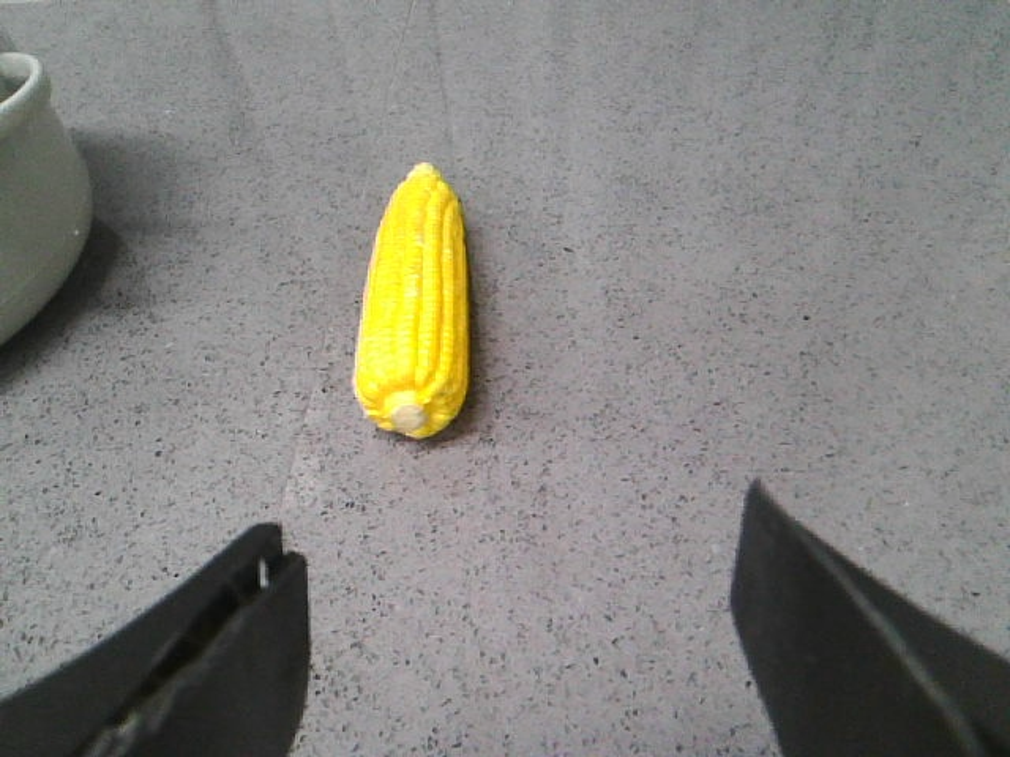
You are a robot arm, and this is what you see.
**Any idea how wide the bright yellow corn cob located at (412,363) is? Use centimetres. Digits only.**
4.6

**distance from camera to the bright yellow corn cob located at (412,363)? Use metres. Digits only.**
0.315

